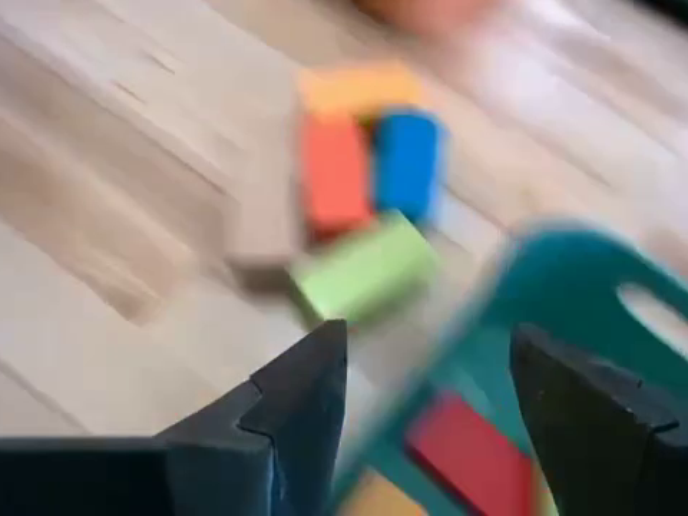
<question>With y measured downward from the top of the image, whose center has the higher y number, the orange block at (334, 145) or the red block at (462, 450)?</question>
<answer>The red block</answer>
<question>If the red block at (462, 450) were knocked straight sideways toward the farther of the photo's left and right edges, which edge would it head for, left or right?</question>
<answer>Left</answer>
<question>Reading the objects left to right like words in a sentence, does the red block at (462, 450) come before or after the orange block at (334, 145)?</question>
<answer>After</answer>
